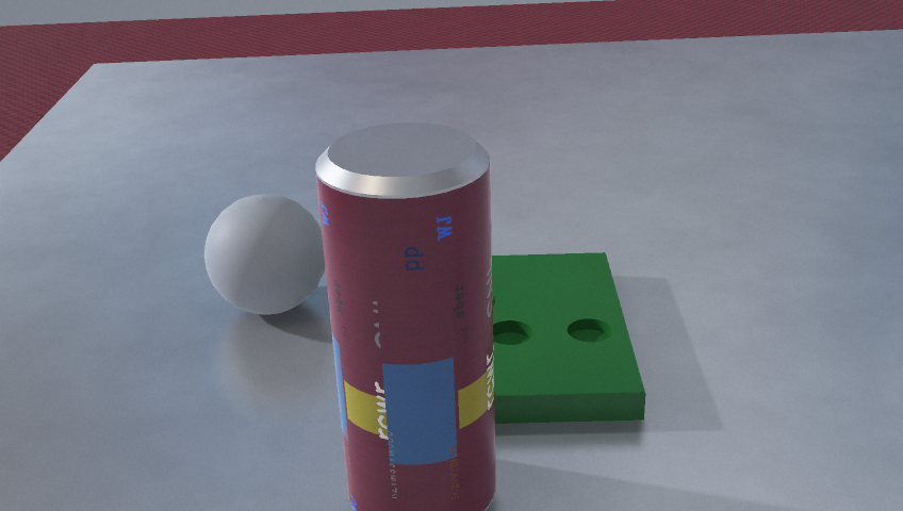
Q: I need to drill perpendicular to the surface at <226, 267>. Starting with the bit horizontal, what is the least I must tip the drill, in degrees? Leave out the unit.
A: 13
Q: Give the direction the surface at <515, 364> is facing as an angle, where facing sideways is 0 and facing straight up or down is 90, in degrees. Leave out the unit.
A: 90
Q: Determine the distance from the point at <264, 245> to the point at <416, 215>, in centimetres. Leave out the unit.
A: 18.1
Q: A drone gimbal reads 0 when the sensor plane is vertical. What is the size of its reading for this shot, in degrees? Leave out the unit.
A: 27
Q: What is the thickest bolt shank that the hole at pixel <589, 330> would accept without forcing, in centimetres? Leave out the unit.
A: 1.9
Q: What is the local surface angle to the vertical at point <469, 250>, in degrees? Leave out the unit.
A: 0
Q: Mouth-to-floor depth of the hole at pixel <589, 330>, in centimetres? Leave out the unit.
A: 0.5
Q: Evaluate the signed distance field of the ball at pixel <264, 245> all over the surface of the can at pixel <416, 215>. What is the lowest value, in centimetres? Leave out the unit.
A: 10.5
